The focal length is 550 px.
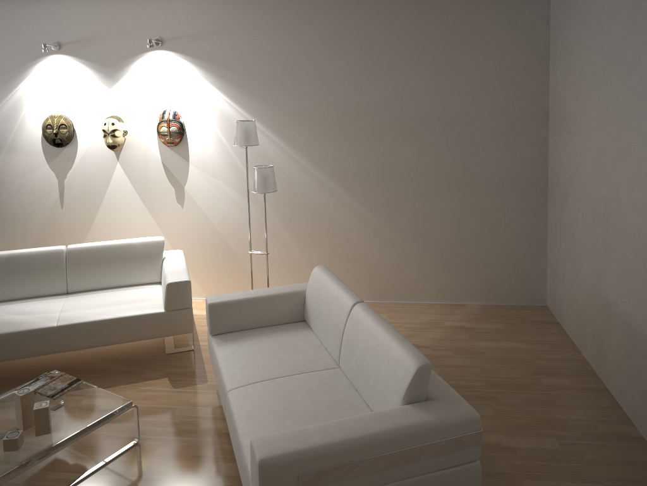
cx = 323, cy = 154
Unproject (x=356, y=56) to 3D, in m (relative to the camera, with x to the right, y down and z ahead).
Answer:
(0.28, -0.83, 4.73)

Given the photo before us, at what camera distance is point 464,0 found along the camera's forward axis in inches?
180

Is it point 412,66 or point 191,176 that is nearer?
point 412,66

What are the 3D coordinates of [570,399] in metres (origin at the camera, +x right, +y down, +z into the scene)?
(1.47, 1.46, 3.29)

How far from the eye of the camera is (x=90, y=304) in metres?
3.97

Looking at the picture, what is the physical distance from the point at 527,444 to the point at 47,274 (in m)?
3.46

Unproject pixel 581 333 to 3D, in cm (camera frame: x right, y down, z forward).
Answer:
(181, 125, 387)

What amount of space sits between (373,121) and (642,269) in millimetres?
2421

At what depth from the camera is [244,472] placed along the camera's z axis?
87.7 inches

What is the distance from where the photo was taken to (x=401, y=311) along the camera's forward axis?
4.71m

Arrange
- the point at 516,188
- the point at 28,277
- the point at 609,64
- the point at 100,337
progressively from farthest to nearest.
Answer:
the point at 516,188 > the point at 28,277 > the point at 100,337 > the point at 609,64

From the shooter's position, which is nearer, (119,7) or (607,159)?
(607,159)

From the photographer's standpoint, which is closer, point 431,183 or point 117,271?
point 117,271

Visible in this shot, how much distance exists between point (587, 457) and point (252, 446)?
5.93 feet

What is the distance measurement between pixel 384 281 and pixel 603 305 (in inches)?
74.8

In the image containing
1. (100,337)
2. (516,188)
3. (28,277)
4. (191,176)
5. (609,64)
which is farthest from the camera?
(191,176)

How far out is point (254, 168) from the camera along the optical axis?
430 centimetres

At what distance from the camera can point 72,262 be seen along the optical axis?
4.25m

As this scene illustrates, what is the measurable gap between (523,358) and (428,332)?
730 mm

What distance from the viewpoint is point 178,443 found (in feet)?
9.75

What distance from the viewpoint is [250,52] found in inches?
191

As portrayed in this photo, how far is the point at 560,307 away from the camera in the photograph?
4.37 m

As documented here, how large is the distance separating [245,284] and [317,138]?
4.94ft
